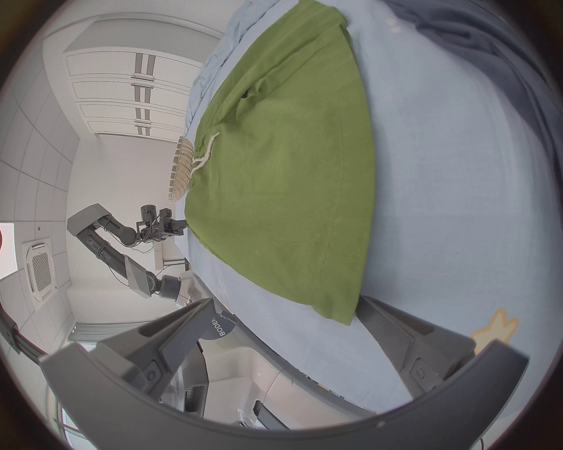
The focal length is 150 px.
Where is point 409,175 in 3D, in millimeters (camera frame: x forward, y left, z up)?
(67, -73, 28)

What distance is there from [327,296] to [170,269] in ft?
12.462

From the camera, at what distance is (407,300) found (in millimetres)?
66

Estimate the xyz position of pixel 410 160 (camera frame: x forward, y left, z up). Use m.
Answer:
(0.066, -0.075, 0.037)

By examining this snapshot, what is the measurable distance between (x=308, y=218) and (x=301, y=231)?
0.011m

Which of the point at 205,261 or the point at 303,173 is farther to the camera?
the point at 205,261

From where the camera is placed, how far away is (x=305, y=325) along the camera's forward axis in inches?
4.84

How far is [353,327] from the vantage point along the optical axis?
90 millimetres

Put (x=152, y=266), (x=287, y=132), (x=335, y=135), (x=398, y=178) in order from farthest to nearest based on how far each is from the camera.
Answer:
(x=152, y=266) → (x=287, y=132) → (x=335, y=135) → (x=398, y=178)

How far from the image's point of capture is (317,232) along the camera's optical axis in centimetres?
10.8

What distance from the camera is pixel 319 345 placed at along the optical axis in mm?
111

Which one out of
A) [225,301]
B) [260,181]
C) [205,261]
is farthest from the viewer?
[205,261]

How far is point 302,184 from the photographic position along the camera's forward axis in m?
0.118

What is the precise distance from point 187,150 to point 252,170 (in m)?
0.463

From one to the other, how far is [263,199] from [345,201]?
83 mm

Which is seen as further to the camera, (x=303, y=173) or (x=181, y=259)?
(x=181, y=259)

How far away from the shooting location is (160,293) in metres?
0.390

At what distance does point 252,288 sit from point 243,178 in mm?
141

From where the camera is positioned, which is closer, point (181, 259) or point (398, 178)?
point (398, 178)

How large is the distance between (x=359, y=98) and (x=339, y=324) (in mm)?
163

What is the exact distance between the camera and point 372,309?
0.226 ft

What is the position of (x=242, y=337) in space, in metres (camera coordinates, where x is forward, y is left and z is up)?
(0.199, 0.060, -0.174)

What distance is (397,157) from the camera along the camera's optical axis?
7.1 centimetres
